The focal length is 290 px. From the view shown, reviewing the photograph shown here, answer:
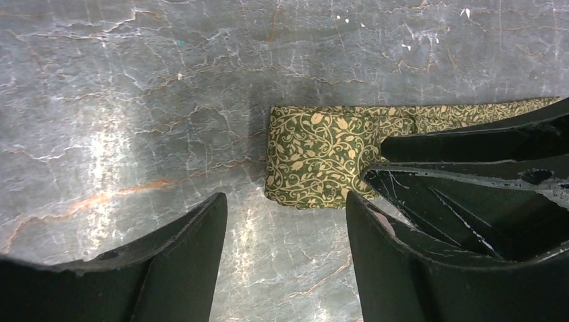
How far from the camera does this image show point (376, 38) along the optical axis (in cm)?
21.7

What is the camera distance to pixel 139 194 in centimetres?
17.1

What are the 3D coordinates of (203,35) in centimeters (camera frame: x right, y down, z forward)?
(-5.0, -7.5, 17.0)

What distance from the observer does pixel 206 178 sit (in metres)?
0.185

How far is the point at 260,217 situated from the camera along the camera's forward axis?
20.3 cm

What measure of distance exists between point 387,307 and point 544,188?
0.260 feet

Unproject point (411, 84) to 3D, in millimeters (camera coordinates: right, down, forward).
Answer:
(100, -64, 237)

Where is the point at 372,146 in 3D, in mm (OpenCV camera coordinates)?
(51, -9, 178)

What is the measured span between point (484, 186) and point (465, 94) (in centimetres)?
16.7

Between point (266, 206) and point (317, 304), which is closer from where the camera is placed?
point (266, 206)

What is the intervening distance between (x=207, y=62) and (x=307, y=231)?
0.138 m

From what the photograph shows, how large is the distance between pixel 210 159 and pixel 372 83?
0.134 meters

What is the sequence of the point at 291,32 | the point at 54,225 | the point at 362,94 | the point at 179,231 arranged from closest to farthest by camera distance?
the point at 179,231 < the point at 54,225 < the point at 291,32 < the point at 362,94

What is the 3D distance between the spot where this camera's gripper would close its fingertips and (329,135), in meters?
0.044

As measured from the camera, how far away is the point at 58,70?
0.146 m

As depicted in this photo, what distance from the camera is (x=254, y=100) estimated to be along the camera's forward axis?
188mm

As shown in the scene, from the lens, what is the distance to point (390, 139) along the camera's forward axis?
184 mm

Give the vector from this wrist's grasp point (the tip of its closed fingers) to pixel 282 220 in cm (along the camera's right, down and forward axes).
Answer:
(-0.3, 2.4, 6.1)

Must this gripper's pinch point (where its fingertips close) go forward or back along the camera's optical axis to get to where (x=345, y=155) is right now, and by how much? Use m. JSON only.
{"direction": "forward", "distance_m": 0.019}

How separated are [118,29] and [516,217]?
0.218m

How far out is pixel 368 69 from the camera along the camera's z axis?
0.716 ft

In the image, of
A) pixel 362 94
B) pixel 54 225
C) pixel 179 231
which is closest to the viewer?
pixel 179 231

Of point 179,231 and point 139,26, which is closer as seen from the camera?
point 179,231

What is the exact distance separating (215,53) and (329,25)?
8.3 cm

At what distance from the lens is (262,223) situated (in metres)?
0.205

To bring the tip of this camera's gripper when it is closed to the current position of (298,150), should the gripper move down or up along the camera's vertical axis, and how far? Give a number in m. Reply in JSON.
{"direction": "up", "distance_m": 0.025}

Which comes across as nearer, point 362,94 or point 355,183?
point 355,183
